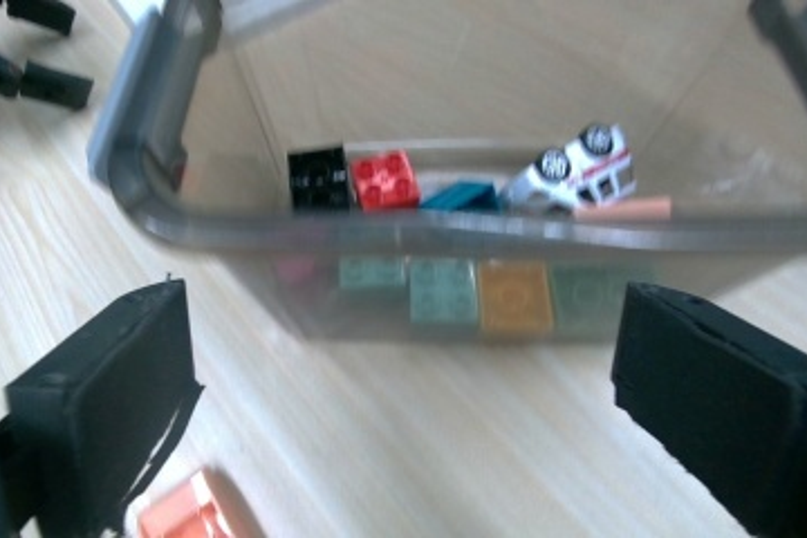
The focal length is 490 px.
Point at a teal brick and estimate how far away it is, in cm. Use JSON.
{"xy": [442, 279], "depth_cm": 17.1}
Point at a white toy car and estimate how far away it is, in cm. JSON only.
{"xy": [577, 175], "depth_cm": 23.4}
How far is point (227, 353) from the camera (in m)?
0.249
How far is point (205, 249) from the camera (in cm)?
13.1
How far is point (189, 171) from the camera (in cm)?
18.1
